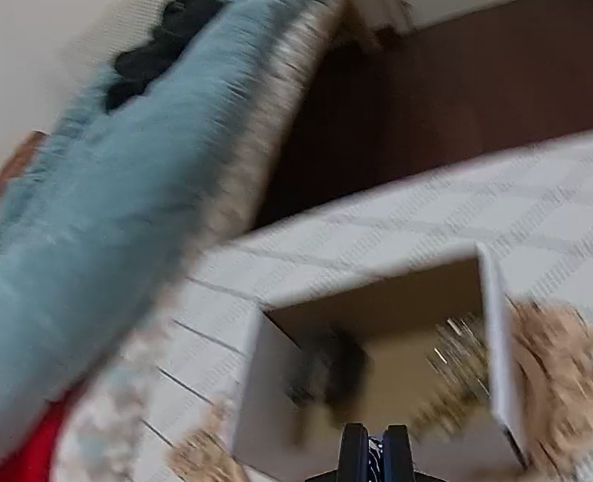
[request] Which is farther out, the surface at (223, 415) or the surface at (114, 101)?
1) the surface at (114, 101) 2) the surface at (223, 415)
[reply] 1) the surface at (114, 101)
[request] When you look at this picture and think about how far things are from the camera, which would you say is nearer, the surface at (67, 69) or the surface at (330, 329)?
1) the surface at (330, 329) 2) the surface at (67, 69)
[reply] 1) the surface at (330, 329)
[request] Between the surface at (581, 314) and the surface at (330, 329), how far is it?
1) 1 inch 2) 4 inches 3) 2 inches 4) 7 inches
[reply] 4) 7 inches
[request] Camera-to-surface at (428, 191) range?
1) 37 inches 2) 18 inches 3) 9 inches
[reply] 2) 18 inches
